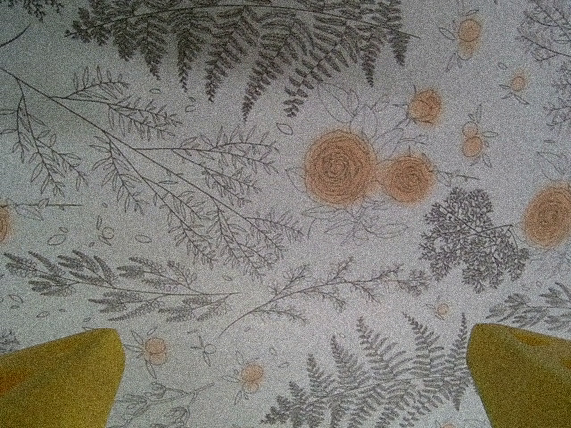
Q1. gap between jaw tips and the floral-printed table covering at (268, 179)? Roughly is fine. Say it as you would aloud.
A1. Ten centimetres

